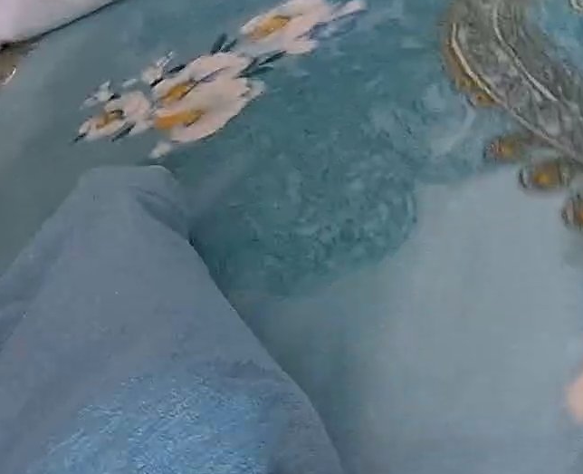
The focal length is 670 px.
**Between the spot at (253, 181) and the spot at (144, 22), which is further from where the shot was taken?**
spot at (144, 22)

**From where this photo was taken, how far away is the spot at (138, 99), in millimeters? Number only.**
464

**depth from camera for the spot at (342, 404)
Use millimeters. Number only.**
216

**Measure the spot at (347, 424) to the spot at (253, 181), straight line. Use millimeters. Number only.**
149

**Does the spot at (274, 324) or the spot at (359, 25) sit farther from the camera?**
spot at (359, 25)

